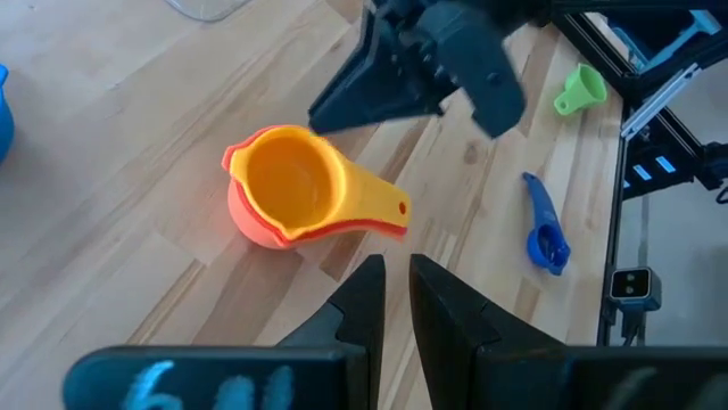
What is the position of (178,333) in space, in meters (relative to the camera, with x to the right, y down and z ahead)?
(-0.123, 0.082, 0.240)

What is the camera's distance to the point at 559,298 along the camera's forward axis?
42.9 cm

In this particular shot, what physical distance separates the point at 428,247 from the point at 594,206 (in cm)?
31.9

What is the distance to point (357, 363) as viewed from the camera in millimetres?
37

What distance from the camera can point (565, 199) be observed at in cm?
49.9

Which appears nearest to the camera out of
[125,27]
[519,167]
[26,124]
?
[26,124]

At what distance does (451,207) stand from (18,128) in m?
0.35

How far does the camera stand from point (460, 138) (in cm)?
43.3

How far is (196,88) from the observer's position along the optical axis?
0.30 m

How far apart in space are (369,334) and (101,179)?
26.0 centimetres

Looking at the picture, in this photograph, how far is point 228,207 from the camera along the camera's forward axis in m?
0.28

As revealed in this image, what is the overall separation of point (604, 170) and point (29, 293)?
68.7cm

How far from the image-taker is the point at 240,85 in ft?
1.04

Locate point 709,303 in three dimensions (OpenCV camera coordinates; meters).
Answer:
(2.139, 0.592, 2.277)

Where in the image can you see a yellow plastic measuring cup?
[298,183]

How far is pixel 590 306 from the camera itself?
17.86 inches

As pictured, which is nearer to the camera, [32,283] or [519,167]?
[32,283]

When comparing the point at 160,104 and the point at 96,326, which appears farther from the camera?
the point at 160,104
